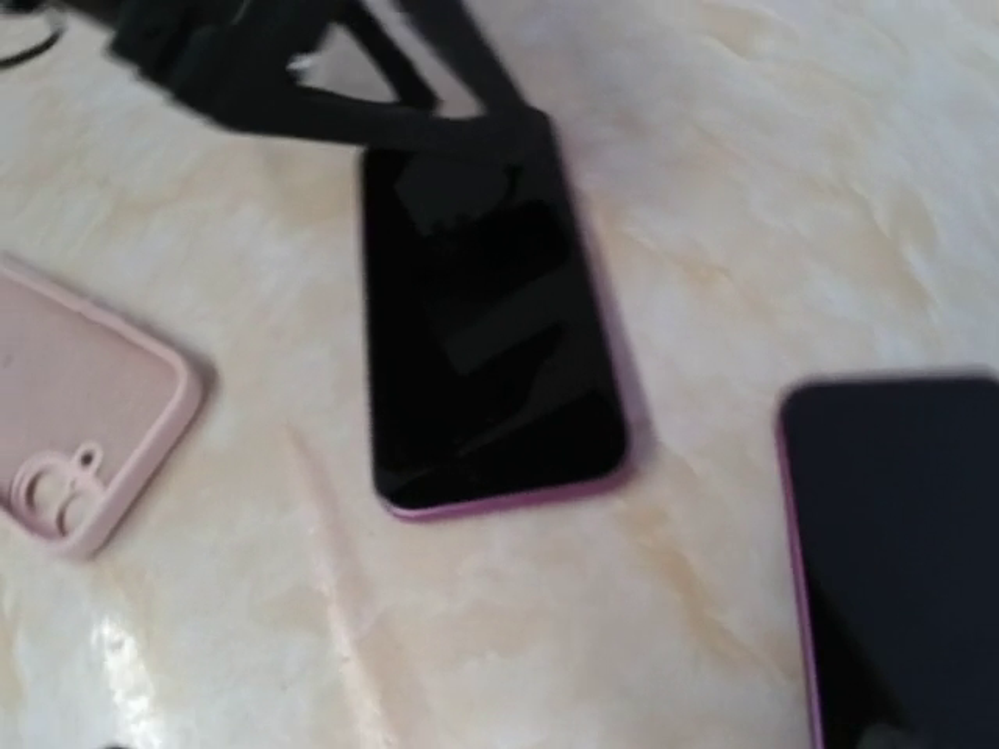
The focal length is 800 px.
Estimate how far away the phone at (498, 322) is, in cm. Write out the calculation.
Actual span ≈ 6.9 cm
Edges: (368, 336), (596, 312)
Apparent span = sqrt((596 - 368)^2 + (336 - 312)^2) = 229 px
Distance from the camera = focal length * actual span / apparent span = 800 * 6.9 / 229 = 24.1 cm
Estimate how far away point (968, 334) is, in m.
0.215
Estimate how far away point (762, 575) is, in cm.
19.4
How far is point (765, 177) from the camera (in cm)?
25.4
